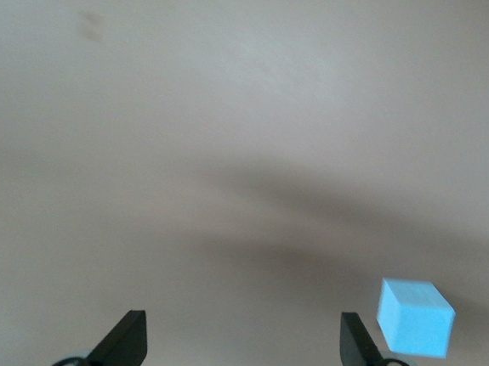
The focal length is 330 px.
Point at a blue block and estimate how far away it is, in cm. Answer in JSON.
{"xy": [414, 318], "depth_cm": 35.7}
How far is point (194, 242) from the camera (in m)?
0.427
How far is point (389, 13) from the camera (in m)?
0.346
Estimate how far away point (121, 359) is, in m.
0.124
